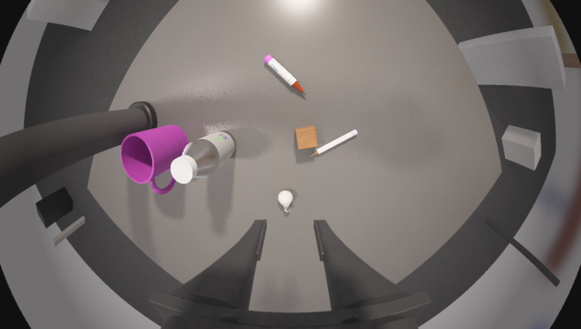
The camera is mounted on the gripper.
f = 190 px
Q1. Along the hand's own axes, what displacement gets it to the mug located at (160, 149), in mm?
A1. left 197, up 23, forward 140

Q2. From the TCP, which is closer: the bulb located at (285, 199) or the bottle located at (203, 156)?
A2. bottle

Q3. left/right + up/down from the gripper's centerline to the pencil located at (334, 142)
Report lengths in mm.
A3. right 76, up 17

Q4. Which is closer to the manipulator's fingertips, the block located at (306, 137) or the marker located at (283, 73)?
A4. block

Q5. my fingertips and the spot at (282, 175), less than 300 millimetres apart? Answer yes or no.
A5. yes

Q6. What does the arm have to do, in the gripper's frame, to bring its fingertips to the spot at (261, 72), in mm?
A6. left 49, up 138, forward 226

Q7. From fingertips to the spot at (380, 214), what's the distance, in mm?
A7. 339

